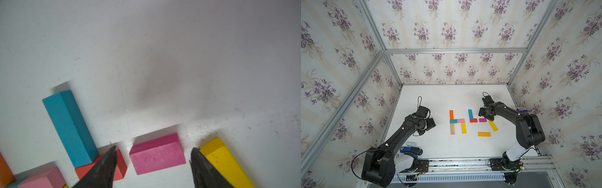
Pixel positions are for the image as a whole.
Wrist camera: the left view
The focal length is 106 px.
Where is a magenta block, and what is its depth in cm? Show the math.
Pixel: (157, 154)
Endpoints: (132, 162), (182, 147)
Apparent size = sqrt((182 - 132)**2 + (162 - 147)**2) = 52 px
Actual size ~ 5.9 cm
Depth = focal length * actual size / apparent size = 106 * 5.9 / 52 = 12.0 cm
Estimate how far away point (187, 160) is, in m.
0.130
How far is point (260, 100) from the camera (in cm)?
10.9
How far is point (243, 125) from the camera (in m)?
0.115
